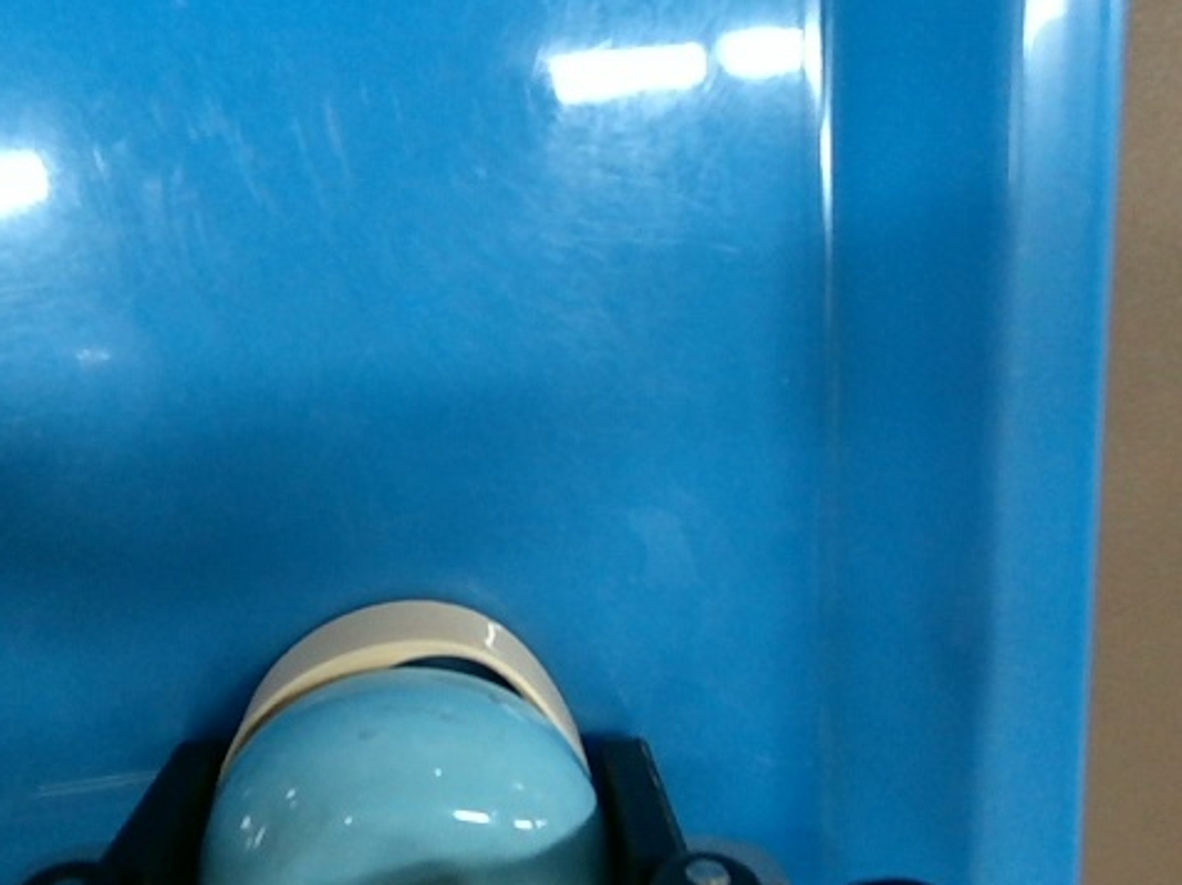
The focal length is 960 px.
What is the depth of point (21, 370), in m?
0.144
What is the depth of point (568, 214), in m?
0.140
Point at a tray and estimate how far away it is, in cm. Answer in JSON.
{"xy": [965, 328], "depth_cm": 12.1}
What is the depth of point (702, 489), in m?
0.147
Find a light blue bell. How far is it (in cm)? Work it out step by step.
Pixel: (407, 849)
Edges: (211, 810), (598, 810)
Apparent size = 598 − 211 = 387 px
Real size ≈ 5.3 cm
Depth = focal length × real size ÷ apparent size = 960 × 5.3 ÷ 387 = 13.1 cm
